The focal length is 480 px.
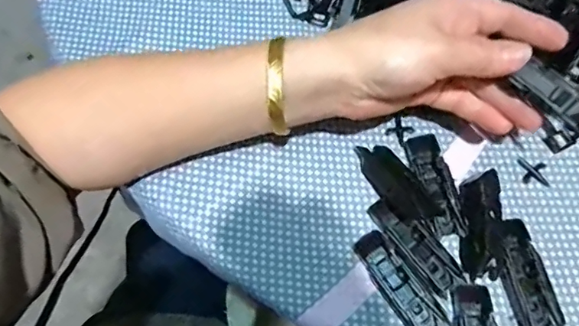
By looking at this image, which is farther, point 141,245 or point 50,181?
point 141,245

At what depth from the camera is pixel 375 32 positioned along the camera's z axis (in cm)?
23.8

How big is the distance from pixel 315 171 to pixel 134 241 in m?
0.37

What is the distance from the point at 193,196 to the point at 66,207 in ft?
0.25

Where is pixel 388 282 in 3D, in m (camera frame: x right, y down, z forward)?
(0.059, 0.072, 0.291)

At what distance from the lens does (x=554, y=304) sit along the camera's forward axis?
27.2cm

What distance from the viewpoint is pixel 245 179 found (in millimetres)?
318

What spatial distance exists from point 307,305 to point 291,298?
1.0 centimetres

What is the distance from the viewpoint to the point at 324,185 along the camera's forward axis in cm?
31.5

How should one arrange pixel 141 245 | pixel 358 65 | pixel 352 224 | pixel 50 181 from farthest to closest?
pixel 141 245
pixel 352 224
pixel 50 181
pixel 358 65

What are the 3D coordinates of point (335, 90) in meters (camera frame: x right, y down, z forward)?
(0.024, -0.038, 0.249)

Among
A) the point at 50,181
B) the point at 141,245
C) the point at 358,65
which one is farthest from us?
the point at 141,245

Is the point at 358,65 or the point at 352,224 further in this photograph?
the point at 352,224

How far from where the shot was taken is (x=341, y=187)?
31.5 centimetres

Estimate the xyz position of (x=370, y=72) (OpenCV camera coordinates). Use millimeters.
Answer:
(40, -45, 238)

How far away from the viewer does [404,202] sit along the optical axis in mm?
303

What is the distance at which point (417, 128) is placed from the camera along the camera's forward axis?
32.4 cm

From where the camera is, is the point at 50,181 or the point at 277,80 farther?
the point at 50,181

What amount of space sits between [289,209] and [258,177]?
2.9 cm

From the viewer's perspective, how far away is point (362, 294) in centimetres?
29.1

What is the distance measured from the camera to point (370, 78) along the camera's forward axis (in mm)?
241

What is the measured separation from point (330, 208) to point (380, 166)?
0.142 ft

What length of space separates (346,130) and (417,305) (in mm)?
120
